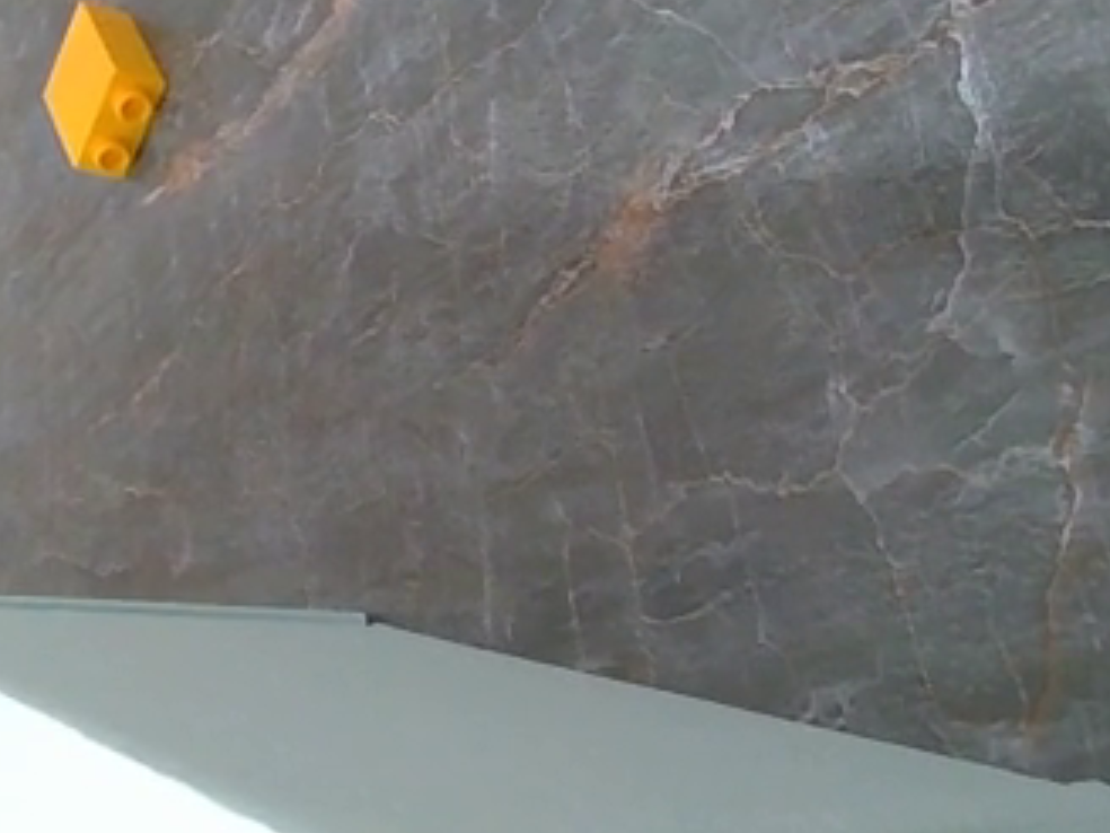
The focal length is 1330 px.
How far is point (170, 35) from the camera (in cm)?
31.6
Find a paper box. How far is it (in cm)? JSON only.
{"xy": [65, 787], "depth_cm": 11.7}
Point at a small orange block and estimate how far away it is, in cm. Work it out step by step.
Pixel: (103, 93)
Edge pixels: (76, 167), (131, 18)
Apparent size = √((131 − 76)² + (167 − 18)²) = 159 px
Actual size ≈ 4.0 cm
Distance from the camera = focal length × actual size ÷ apparent size = 1330 × 4.0 ÷ 159 = 33.5 cm
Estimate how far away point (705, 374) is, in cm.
18.6
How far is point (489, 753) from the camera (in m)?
0.123
